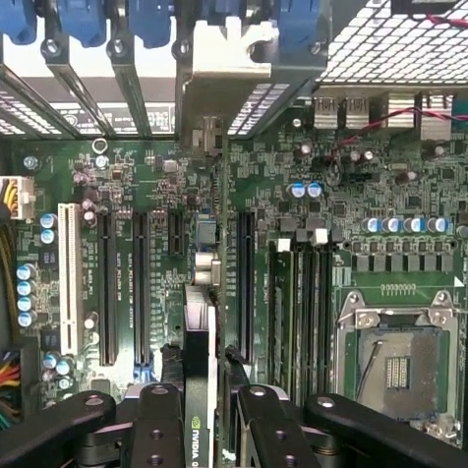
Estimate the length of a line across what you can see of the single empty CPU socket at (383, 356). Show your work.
Real size: about 7.6 cm
Edges: (336, 356), (457, 356)
Size in pixels = 457 - 336 = 121 px
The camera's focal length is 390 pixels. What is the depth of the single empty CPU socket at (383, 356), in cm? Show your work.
Depth = focal length * real size / size in pixels = 390 * 7.6 / 121 = 24.5 cm
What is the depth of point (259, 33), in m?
0.117
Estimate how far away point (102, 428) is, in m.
0.096
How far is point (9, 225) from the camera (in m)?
0.218
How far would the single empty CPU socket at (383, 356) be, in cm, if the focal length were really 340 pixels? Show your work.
Depth = focal length * real size / size in pixels = 340 * 7.6 / 121 = 21.4 cm
